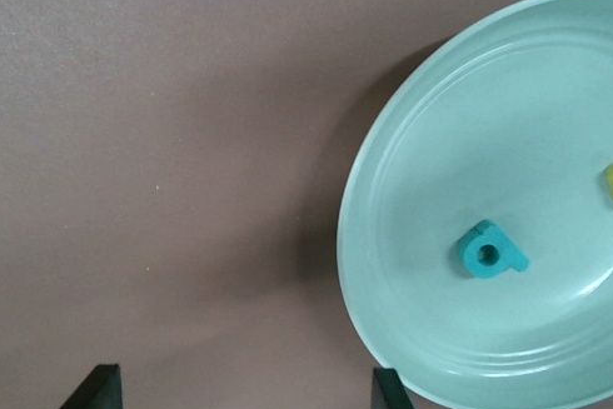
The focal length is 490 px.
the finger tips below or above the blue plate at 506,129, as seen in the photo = below
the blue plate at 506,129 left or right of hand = right
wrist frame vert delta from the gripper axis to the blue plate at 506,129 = up: 9 cm
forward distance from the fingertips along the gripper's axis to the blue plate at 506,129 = 6 cm
